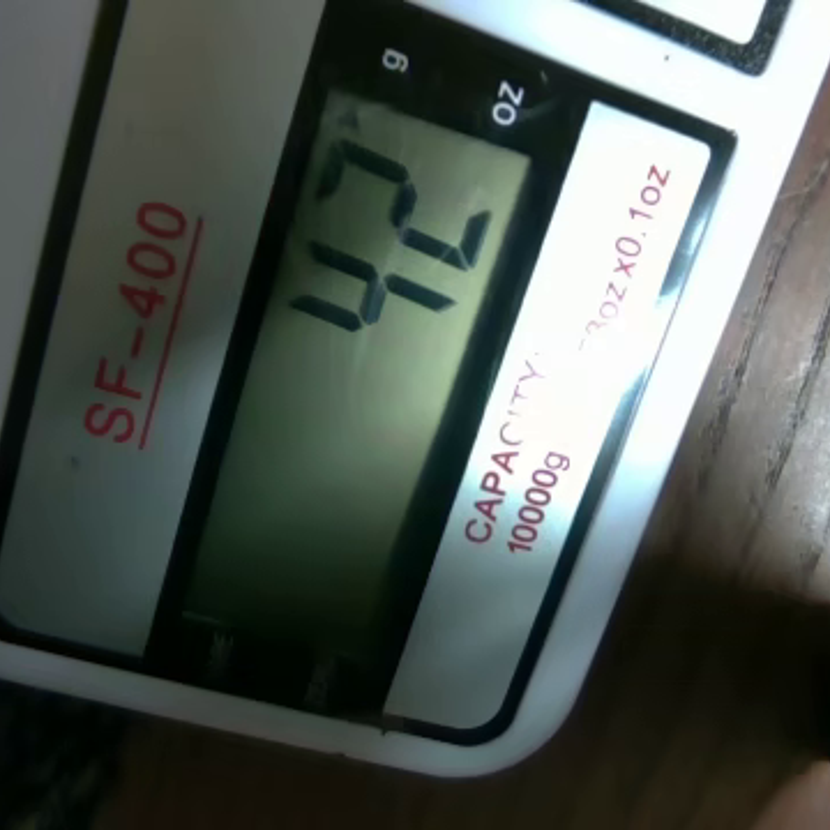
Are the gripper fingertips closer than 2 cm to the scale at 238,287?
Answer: no
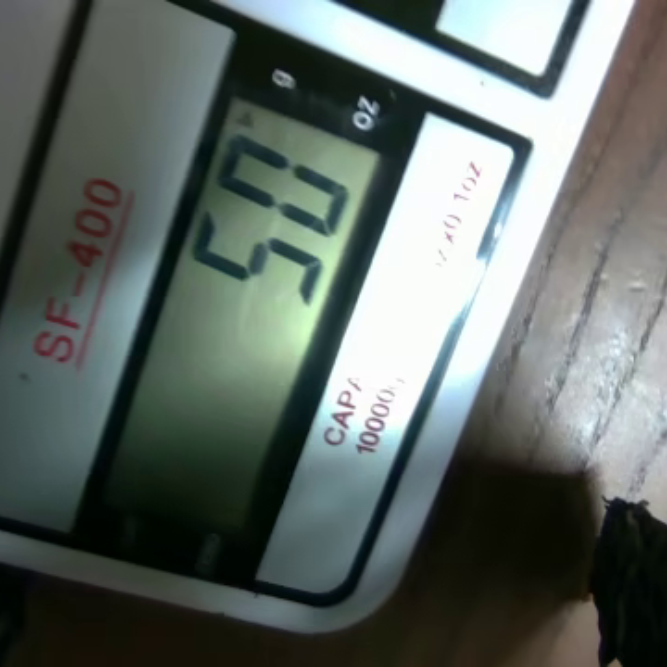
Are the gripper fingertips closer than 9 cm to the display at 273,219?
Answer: yes
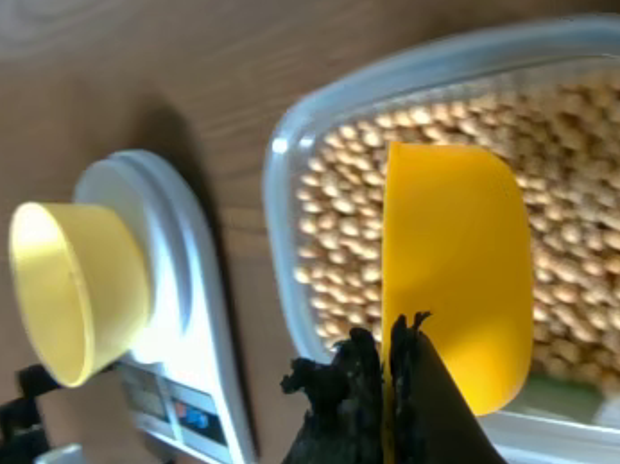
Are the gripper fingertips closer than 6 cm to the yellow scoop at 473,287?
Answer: yes
